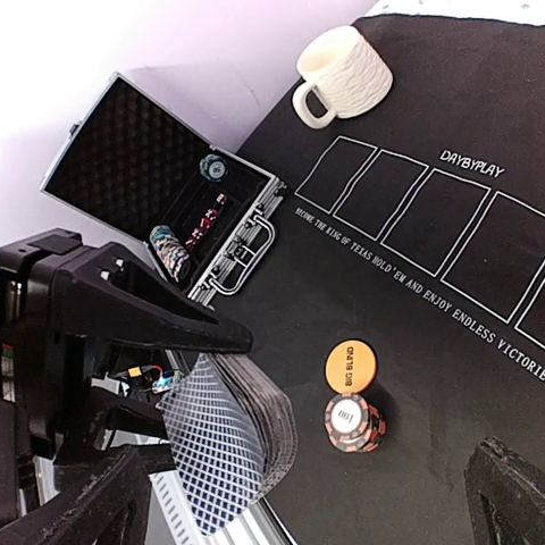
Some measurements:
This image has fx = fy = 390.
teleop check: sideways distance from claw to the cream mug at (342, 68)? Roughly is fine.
Right: 46 millimetres.
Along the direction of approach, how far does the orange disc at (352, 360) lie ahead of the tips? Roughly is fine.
202 millimetres.
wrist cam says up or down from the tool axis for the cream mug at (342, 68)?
Up.
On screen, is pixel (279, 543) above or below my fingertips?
Below.
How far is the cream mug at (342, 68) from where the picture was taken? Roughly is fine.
406 millimetres.
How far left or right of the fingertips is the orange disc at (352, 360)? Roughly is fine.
Right: 43 millimetres.
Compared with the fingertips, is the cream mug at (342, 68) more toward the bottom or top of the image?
Top.
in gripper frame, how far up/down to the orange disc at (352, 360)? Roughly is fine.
Down: 124 millimetres.
